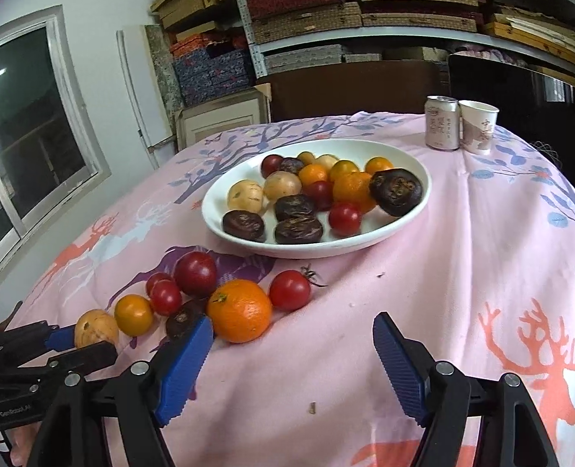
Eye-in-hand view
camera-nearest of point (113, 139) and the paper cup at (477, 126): the paper cup at (477, 126)
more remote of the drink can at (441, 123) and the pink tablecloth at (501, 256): the drink can
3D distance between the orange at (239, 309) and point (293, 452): 9 centimetres
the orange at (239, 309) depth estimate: 16 centimetres
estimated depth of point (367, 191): 23 centimetres
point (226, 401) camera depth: 14 centimetres
